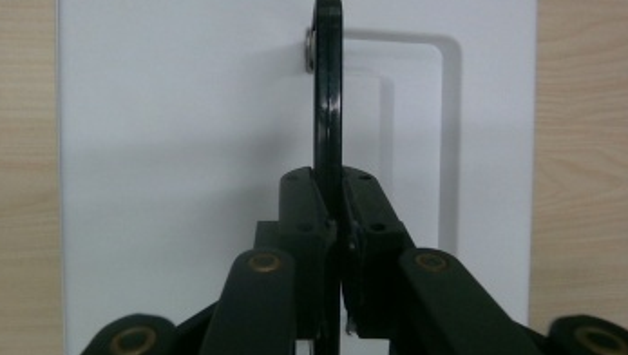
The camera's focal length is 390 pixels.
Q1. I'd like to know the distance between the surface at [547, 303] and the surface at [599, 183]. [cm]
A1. 11.2 cm

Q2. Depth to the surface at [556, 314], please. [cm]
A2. 35.6 cm

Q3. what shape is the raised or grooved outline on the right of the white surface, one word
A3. Rectangular

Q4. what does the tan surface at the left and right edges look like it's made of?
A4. It looks like wood or a wood-grain laminate.

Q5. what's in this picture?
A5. A black gripper is closed on a thin, glossy black object above a white panel lying on a tan surface.

